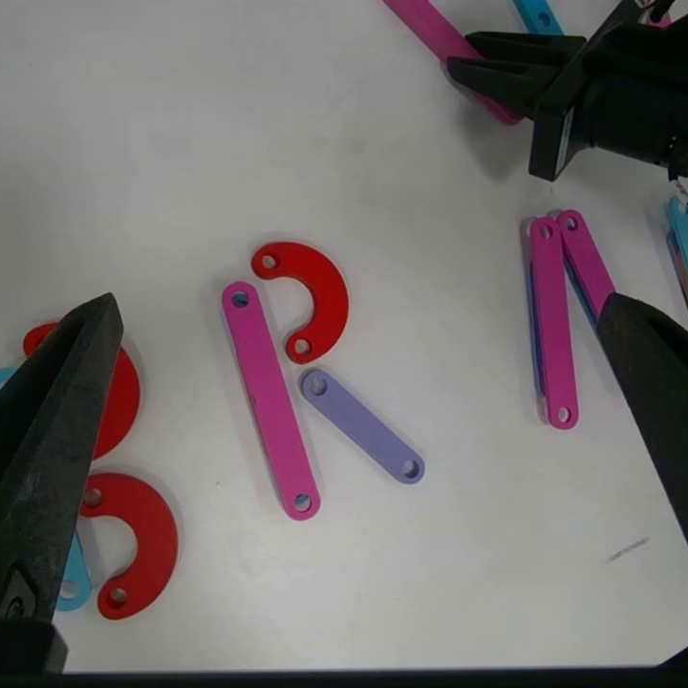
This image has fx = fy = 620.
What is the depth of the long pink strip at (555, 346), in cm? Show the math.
Physical size ~ 13.0 cm
Edges: (541, 218), (564, 428)
Apparent size = sqrt((564 - 541)**2 + (428 - 218)**2) = 211 px
Depth = focal length * physical size / apparent size = 620 * 13.0 / 211 = 38.2 cm
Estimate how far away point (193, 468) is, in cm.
32.5
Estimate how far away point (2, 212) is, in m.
0.315
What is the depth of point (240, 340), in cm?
32.8
